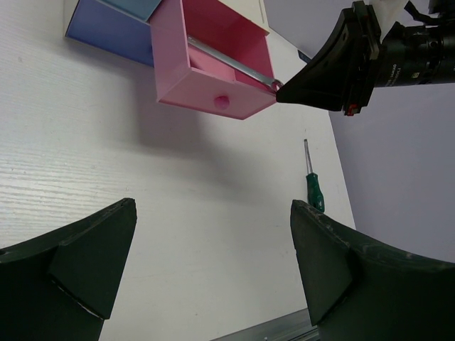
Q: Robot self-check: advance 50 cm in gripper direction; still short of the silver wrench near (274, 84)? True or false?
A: False.
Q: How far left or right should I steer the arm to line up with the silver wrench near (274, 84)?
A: About 7.2 cm to the right, I think.
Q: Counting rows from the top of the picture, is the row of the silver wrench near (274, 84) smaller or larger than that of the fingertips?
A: The row number is smaller for the silver wrench near (274, 84).
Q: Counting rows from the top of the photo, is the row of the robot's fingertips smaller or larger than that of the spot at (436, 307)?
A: The row number is smaller for the robot's fingertips.
